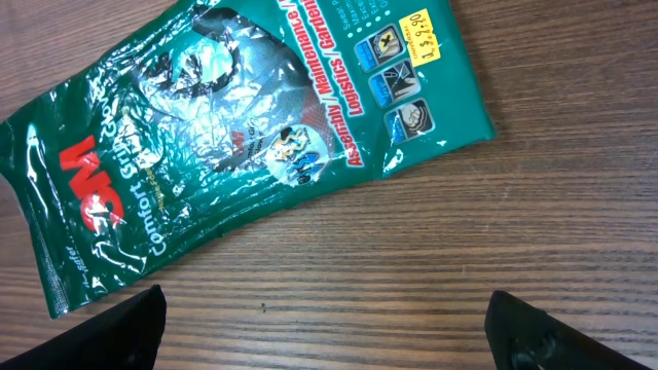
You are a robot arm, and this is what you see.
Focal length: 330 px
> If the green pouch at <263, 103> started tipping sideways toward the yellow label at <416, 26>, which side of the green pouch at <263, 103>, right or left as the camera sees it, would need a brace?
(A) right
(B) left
(A)
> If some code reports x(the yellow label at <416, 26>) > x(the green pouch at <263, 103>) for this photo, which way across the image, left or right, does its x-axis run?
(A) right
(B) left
(A)
